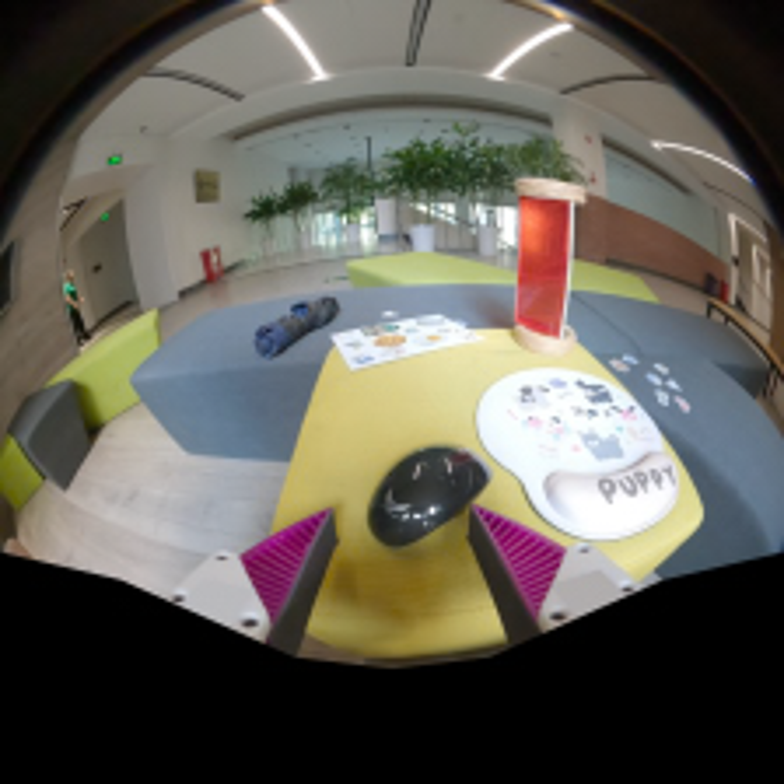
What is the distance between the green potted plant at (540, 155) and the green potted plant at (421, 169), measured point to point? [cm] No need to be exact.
They're about 179 cm apart.

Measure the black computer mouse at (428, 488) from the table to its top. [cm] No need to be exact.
Its top is 3 cm up.

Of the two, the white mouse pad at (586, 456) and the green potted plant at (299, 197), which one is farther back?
It's the green potted plant.

